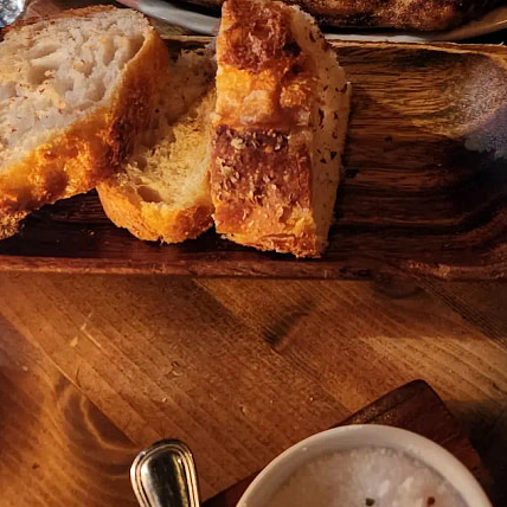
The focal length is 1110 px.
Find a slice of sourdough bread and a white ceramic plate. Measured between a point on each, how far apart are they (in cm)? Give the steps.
Slice of sourdough bread: at (275, 127), depth ≈ 37.1 cm
White ceramic plate: at (494, 23), depth ≈ 44.7 cm
Gap in the image plane ≈ 8.8 cm
Depth gap = 44.7 − 37.1 = 7.6 cm
Total distance = √(gap in the image plane² + depth gap²) = √(8.8² + 7.6²) = 11.6 cm
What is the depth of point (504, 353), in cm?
37.1
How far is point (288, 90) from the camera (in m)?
0.38
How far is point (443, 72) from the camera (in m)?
0.43
